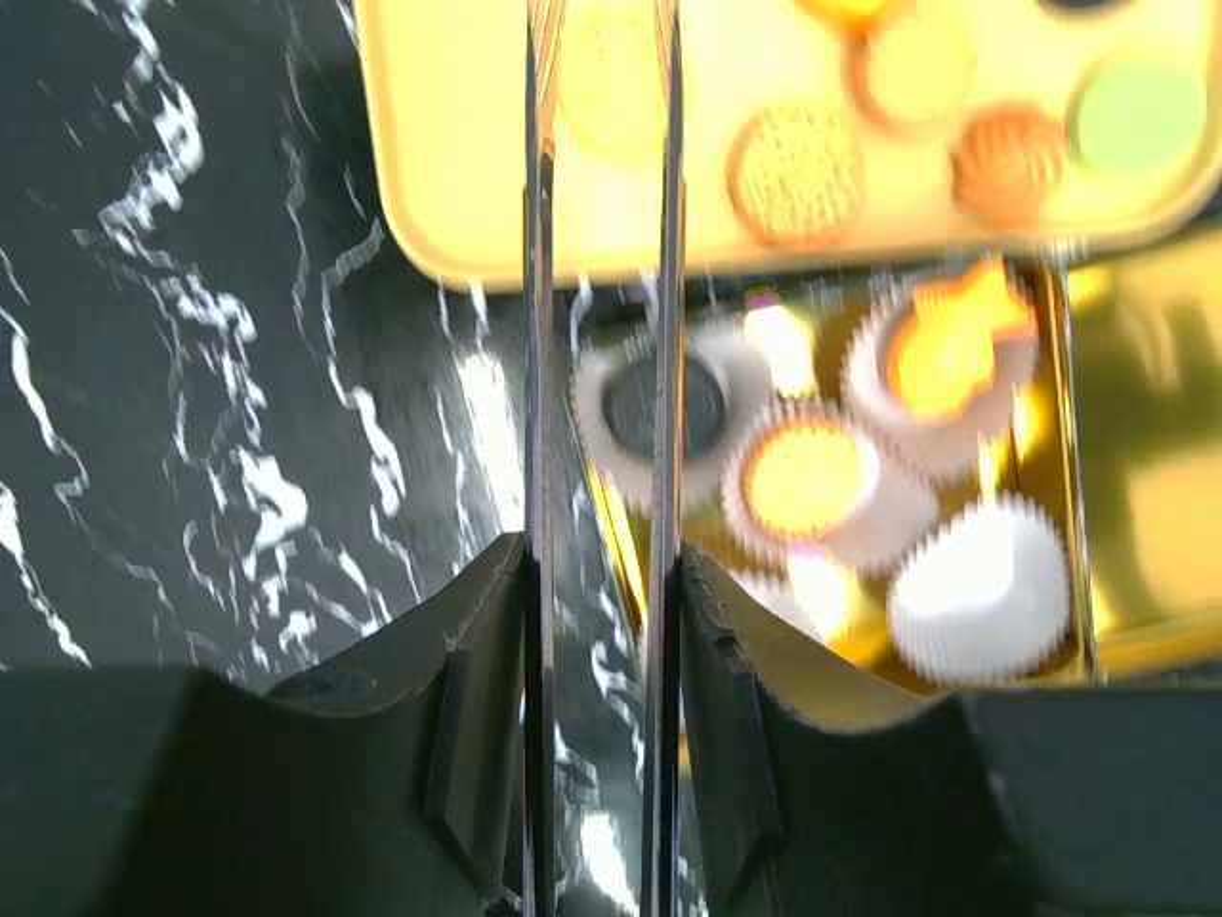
Suppose you trimmed away the left half of the picture. Would most of the orange swirl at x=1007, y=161 remain?
A) yes
B) no

A)

If someone accidentally deleted half the image and the orange swirl survived, which half went, right or left?
A) left
B) right

A)

